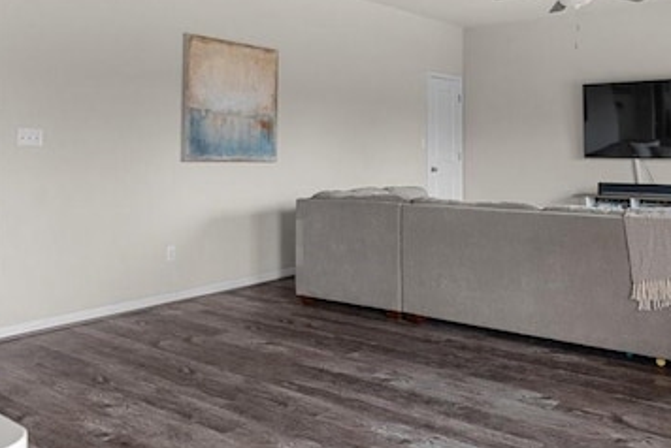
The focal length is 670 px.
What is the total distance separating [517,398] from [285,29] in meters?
3.91

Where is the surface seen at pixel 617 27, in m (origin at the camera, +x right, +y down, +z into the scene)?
(3.04, -2.12, 7.02)

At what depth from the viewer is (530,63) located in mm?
7704

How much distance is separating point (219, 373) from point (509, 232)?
178cm

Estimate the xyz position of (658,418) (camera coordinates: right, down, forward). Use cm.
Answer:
(136, 81, 288)

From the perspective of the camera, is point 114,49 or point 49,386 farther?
point 114,49

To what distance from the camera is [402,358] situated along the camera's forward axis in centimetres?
374

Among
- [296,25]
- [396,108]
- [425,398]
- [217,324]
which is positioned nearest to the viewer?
[425,398]

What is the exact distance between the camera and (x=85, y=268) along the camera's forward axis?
4594 mm

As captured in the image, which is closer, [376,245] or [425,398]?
[425,398]

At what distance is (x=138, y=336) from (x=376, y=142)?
355 cm

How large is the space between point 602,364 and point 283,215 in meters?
3.15

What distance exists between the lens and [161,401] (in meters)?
3.13

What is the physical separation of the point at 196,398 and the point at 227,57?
304 centimetres

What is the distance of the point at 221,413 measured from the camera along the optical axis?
9.79 ft

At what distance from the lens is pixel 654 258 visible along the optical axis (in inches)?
133

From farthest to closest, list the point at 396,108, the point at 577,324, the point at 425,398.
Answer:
the point at 396,108
the point at 577,324
the point at 425,398

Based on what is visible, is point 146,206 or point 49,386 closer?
point 49,386

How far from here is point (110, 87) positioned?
4629 mm

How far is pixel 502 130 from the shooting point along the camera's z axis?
802 cm

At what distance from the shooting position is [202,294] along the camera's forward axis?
5.34 metres

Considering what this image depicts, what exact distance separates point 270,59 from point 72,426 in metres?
3.61

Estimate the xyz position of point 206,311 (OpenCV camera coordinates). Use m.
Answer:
(-0.90, 0.60, 4.83)
